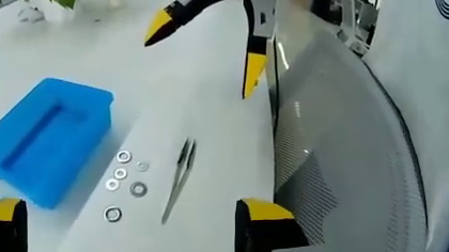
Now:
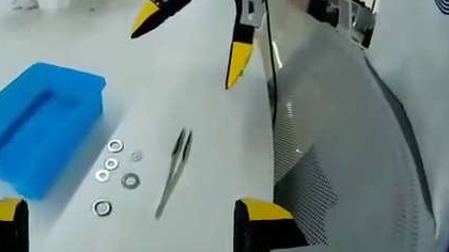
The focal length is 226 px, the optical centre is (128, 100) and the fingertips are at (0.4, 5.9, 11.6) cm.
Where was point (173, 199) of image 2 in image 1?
[178, 205]
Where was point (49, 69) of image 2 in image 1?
[59, 84]
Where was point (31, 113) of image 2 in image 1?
[43, 127]
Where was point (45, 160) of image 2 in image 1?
[59, 172]
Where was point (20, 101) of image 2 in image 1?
[33, 116]
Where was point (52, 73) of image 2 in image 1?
[63, 88]
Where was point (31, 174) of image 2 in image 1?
[45, 185]
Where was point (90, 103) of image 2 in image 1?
[99, 116]
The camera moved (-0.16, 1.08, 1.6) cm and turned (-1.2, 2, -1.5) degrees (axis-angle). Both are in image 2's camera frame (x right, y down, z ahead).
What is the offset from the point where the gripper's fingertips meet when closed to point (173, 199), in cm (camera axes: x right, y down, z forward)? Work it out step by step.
Match in image 1: (178, 205)
Lens distortion: too large to triangulate
Depth ≈ 21.2 cm
Right of the camera ≈ 4.5 cm
Down from the camera ≈ 10.2 cm
Offset = (right, down, depth) − fingertips = (4.5, 10.2, 21.2) − (0.4, 5.9, 11.6) = (4.1, 4.3, 9.6) cm
Would the fingertips close on that exact spot? no
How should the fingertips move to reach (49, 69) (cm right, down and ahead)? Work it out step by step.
Match in image 1: (59, 84)
Lens distortion: small
Without the rotation = (59, 84) rotated by (1.2, -2, 1.5) degrees = (51, 77)
Shift in y = 77 − 69 = 8 px, too small to triangulate
Depth ≈ 31.0 cm
Right of the camera ≈ -11.4 cm
Down from the camera ≈ -4.4 cm
Offset = (right, down, depth) − fingertips = (-11.4, -4.4, 31.0) − (0.4, 5.9, 11.6) = (-11.8, -10.3, 19.4) cm
Would the fingertips close on that exact spot? no
